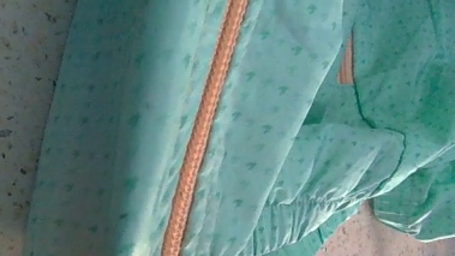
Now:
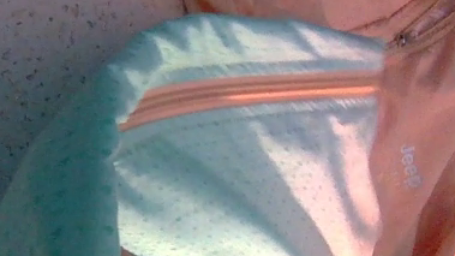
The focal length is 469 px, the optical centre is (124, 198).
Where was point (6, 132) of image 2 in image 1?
out of view
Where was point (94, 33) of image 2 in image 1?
out of view
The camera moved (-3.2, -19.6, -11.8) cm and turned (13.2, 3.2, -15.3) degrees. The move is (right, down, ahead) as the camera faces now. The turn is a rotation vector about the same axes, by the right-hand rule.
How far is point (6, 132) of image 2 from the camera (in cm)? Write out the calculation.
In image 1: out of view, so can't triangulate
Estimated depth ≈ 20.6 cm
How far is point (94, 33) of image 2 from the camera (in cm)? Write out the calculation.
In image 1: out of view, so can't triangulate
Estimated depth ≈ 22.5 cm
